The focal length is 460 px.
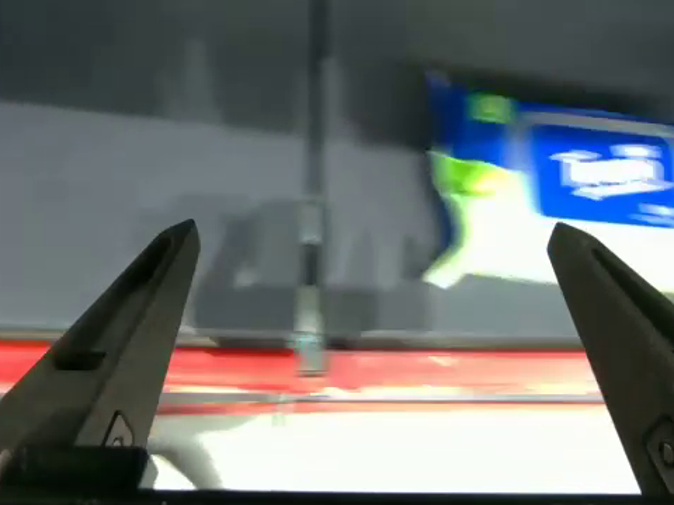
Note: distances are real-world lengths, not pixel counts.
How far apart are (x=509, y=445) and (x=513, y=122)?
189 millimetres

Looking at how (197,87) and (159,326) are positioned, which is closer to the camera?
(159,326)

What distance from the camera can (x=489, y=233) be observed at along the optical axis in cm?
24.8

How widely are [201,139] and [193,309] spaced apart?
10.6cm

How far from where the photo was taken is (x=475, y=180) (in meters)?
0.258

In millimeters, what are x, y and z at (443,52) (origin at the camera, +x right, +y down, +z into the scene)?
(77, -146, 332)

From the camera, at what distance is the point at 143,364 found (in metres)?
0.087

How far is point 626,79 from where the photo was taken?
1.151ft

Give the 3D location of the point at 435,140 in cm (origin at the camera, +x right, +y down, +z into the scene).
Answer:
(6.7, -7.6, 31.1)

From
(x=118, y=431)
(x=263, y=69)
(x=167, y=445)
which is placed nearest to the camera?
(x=118, y=431)

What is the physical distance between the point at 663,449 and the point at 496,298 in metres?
0.212

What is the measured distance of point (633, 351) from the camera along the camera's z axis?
87mm

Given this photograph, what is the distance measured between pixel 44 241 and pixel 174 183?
7.8 centimetres

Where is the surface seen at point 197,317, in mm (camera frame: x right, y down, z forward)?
(-78, 36, 256)

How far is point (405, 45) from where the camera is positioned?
0.328 m

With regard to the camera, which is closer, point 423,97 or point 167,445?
point 167,445

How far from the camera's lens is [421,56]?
1.075 ft

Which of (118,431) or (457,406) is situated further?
(457,406)

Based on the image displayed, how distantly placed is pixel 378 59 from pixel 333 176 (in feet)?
0.317

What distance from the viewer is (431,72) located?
325mm

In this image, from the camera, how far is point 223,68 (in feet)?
0.987

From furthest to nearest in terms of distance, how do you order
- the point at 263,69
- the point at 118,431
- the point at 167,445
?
the point at 263,69 → the point at 167,445 → the point at 118,431

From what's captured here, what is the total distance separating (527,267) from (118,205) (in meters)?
0.238
